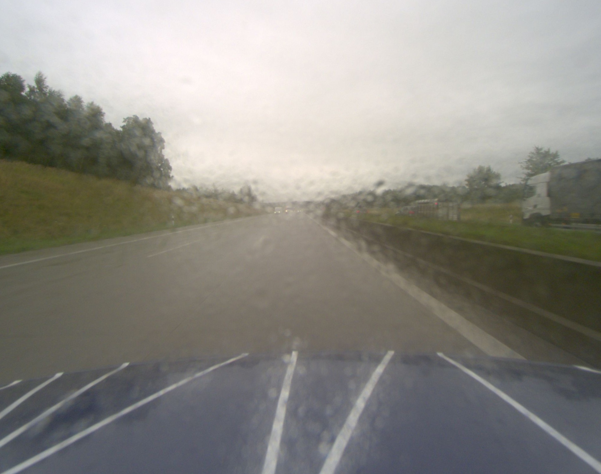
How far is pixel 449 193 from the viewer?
79.5 m

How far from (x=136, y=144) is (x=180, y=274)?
60.1 m

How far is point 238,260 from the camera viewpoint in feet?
30.4

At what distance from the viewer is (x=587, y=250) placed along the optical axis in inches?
187

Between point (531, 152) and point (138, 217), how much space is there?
58.5m

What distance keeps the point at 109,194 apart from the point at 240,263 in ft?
99.6

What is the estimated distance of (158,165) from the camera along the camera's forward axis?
234 ft

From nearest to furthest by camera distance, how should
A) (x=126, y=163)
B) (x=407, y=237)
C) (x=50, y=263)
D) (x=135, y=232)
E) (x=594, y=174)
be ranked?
(x=407, y=237)
(x=50, y=263)
(x=594, y=174)
(x=135, y=232)
(x=126, y=163)

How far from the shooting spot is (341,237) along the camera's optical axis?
568 inches

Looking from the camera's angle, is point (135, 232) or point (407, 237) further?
point (135, 232)

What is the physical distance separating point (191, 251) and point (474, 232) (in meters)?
10.0

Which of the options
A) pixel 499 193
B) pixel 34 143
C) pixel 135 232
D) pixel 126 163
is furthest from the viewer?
pixel 499 193

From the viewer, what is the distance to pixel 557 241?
18.6 feet

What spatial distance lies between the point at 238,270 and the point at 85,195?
86.4ft

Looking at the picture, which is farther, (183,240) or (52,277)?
(183,240)

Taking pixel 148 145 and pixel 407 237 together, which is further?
pixel 148 145

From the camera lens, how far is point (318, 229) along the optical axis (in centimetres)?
1998

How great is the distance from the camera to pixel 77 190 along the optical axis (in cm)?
2680

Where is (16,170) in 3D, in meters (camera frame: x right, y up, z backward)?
(-26.83, 6.27, -25.65)

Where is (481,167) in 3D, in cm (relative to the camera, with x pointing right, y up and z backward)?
(4102, 1602, -6376)

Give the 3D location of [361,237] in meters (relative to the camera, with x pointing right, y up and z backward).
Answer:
(2.60, 0.01, -12.33)

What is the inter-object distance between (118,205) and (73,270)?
81.4ft

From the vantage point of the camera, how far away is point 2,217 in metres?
16.4
